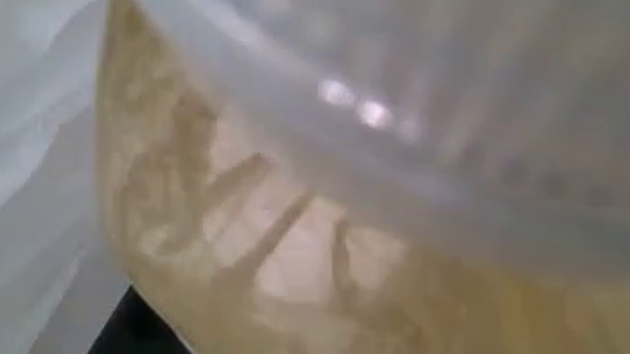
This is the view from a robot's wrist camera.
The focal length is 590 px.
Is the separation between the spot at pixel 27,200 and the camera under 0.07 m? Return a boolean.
false
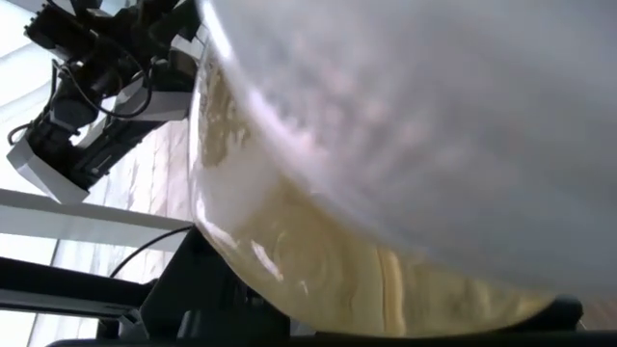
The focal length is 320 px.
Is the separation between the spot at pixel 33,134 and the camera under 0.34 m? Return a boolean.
false
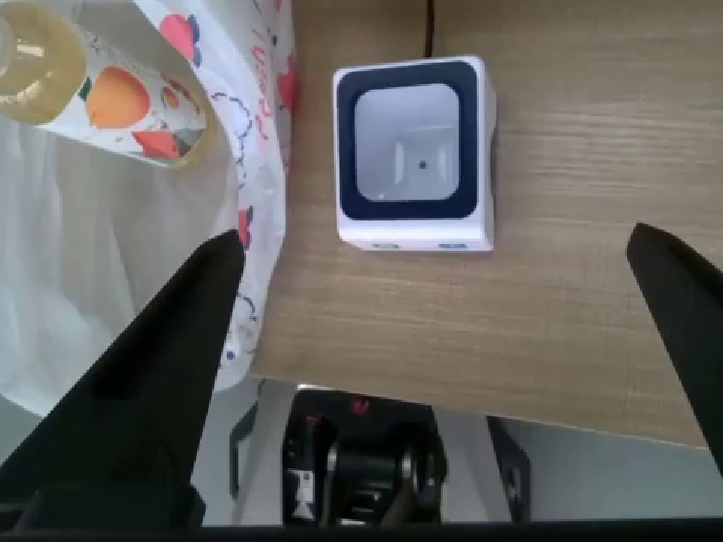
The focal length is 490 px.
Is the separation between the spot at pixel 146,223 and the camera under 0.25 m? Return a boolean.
false
